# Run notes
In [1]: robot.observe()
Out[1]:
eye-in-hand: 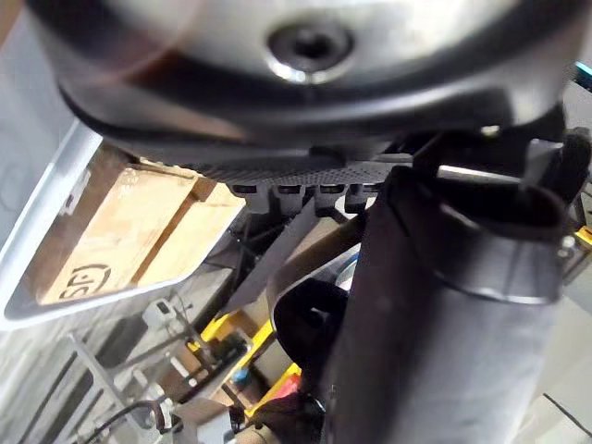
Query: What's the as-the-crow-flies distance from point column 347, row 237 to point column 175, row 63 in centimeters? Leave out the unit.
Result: 13.4
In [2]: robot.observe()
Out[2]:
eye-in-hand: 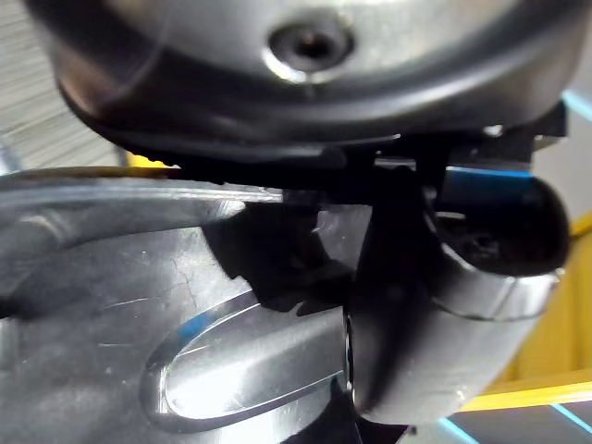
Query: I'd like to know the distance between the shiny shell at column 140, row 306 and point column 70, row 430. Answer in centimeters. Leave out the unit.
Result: 3.6
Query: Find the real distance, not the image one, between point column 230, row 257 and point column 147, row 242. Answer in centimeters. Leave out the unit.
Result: 2.3
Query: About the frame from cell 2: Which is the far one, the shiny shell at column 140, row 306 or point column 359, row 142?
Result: shiny shell at column 140, row 306
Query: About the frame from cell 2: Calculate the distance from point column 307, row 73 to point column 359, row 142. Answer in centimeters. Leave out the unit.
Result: 1.6
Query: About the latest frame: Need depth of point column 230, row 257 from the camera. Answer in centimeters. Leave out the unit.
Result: 8.6
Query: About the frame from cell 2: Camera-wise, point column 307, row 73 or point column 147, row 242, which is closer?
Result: point column 307, row 73
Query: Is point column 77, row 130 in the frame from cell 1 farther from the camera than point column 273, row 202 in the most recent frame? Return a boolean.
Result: true
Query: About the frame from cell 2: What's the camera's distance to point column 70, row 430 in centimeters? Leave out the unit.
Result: 7.2
